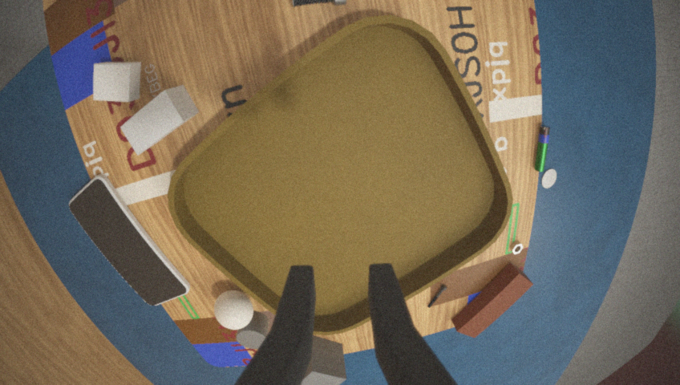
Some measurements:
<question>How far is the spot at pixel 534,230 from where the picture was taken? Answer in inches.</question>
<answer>11.4 in.</answer>
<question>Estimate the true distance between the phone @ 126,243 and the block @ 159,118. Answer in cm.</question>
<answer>Roughly 14.9 cm in a straight line.</answer>
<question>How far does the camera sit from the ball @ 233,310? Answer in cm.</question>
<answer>25.4 cm.</answer>
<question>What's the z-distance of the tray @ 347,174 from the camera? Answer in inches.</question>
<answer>9.4 in, roughly.</answer>
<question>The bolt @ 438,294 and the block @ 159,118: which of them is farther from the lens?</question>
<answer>The bolt is more distant.</answer>
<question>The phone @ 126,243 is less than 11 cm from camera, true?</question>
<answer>No.</answer>
